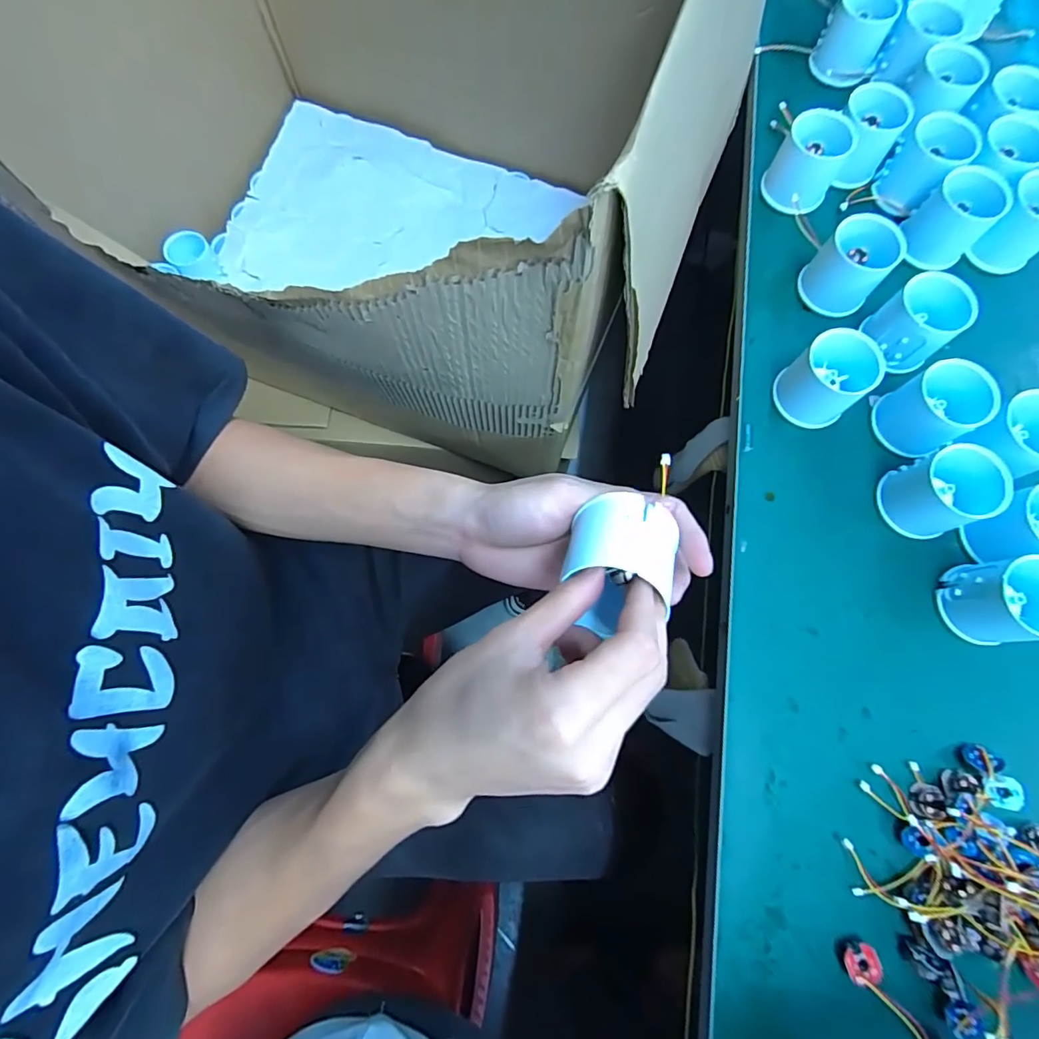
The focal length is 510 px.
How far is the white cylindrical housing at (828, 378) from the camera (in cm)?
38.0
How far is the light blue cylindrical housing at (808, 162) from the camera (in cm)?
43.6
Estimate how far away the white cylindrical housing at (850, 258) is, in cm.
40.6
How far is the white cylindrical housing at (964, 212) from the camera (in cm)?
42.3
